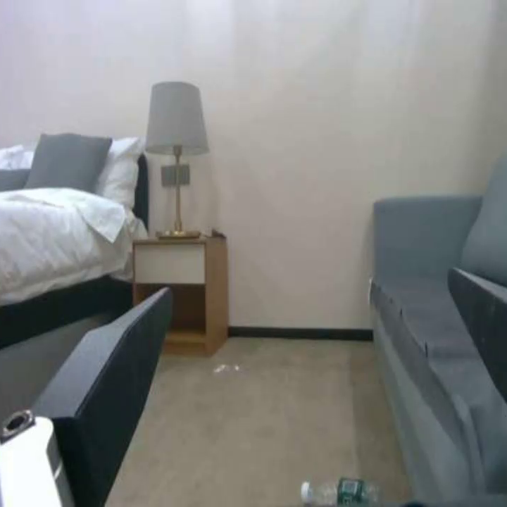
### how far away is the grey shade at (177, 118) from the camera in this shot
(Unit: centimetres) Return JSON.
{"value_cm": 168.4}

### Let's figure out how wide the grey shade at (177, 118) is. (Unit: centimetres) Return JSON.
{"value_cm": 26.4}

